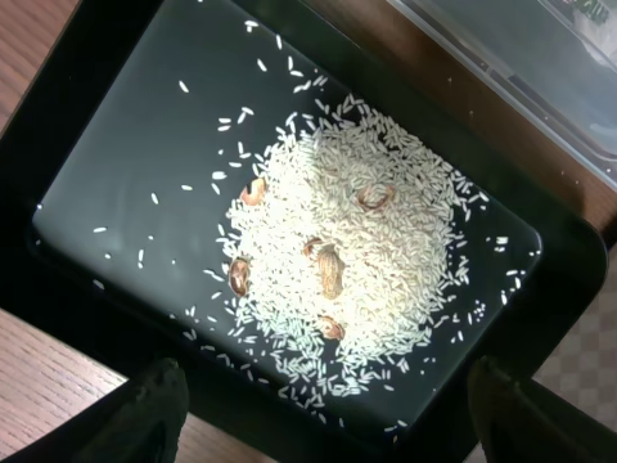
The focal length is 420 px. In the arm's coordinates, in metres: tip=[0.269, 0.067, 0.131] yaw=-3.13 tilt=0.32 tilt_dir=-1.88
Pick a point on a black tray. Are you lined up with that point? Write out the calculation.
Black tray: pixel (28, 288)
Going straight down, the gripper lands at: (297, 255)
Gap right in the picture ≈ -0.132 m
Gap up in the picture ≈ -0.012 m
Picture right, in the arm's axes = (cos(yaw), sin(yaw)) = (cos(-3.13), sin(-3.13)) = (-1.000, -0.012)
Picture up, in the arm's axes = (-sin(yaw), cos(yaw)) = (0.012, -1.000)
Move = gap right * picture right + gap up * picture up = -0.132 * (-1.000, -0.012) + (-0.012) * (0.012, -1.000) = (0.132, 0.014) m
Goal = tip + move = (0.269, 0.067) + (0.132, 0.014) = (0.401, 0.081) m
Length of the move = sqrt(0.132^2 + 0.014^2) = 0.133 m
Lined up (within 0.02 m)? 0.133 >= 0.02, so no
